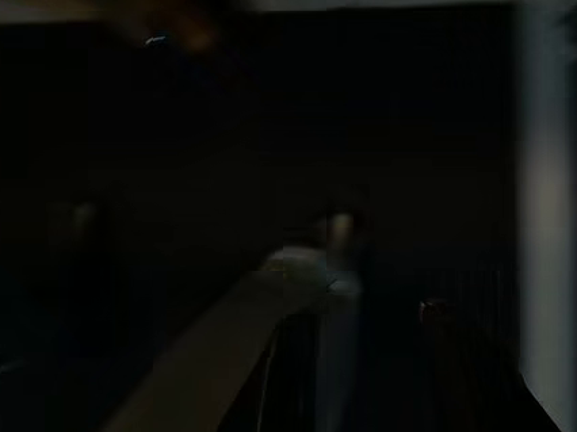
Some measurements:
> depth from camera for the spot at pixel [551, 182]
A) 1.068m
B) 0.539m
B) 0.539m
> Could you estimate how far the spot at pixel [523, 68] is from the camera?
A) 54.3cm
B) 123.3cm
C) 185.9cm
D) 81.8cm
A) 54.3cm
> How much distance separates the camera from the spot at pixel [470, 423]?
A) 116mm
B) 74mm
B) 74mm
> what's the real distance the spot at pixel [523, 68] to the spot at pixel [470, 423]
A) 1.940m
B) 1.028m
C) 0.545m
C) 0.545m
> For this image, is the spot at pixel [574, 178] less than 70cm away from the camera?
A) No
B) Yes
B) Yes
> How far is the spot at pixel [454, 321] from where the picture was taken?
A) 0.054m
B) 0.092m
B) 0.092m
